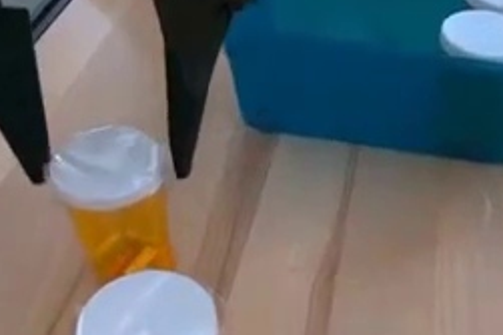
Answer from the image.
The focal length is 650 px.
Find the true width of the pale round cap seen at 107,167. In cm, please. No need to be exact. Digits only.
5
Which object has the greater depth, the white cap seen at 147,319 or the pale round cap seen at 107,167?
pale round cap
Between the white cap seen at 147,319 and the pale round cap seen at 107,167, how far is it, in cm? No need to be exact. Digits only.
8
